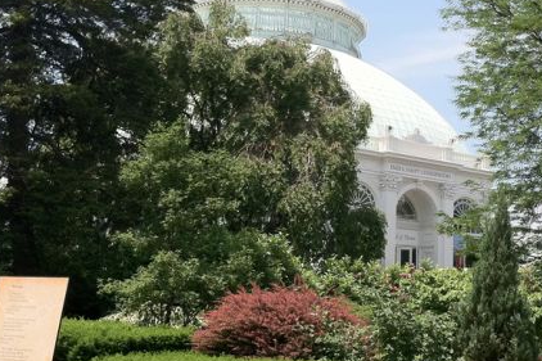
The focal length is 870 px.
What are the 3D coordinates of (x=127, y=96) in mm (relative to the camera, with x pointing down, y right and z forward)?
(-2157, -3688, 22766)

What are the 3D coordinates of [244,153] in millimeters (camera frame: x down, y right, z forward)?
(-822, -796, 26664)

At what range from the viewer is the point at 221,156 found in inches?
748

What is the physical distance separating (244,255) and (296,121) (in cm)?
1119

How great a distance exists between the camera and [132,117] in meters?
22.1

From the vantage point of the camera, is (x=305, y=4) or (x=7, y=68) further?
(x=305, y=4)

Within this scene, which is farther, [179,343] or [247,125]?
[247,125]

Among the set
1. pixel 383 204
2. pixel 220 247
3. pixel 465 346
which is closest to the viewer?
pixel 465 346

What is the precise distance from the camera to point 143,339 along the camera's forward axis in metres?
11.5

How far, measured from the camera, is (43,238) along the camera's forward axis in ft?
67.1

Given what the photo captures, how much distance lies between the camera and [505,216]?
10.9m

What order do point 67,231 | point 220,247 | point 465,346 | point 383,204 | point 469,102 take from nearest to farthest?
point 465,346
point 220,247
point 67,231
point 469,102
point 383,204

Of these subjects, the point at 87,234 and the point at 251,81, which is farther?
the point at 251,81

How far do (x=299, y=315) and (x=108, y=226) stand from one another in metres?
11.5

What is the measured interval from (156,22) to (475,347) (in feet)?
51.1

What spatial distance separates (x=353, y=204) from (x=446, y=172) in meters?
21.3

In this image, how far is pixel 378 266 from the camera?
16.5m

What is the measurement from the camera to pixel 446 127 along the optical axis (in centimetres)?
5645

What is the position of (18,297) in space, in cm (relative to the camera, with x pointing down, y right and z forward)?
(138, -297, 1050)

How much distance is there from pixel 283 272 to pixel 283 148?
928cm

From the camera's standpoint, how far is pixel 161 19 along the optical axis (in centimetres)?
2381

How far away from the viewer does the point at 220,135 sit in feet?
90.5

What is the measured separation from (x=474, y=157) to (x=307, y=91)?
2837 centimetres
